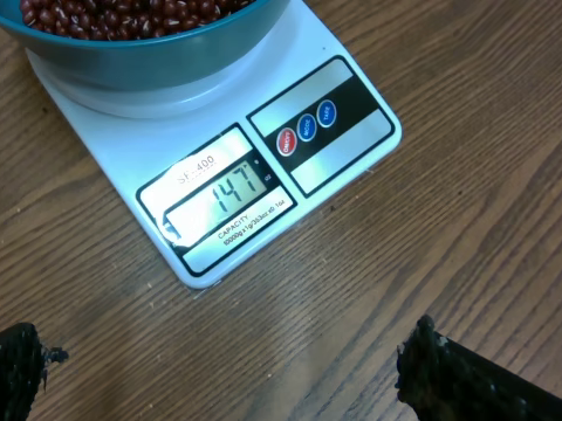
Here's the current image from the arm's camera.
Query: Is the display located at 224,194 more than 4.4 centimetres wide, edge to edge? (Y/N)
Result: N
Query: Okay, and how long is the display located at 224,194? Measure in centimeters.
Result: 5.2
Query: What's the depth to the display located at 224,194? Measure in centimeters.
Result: 20.3
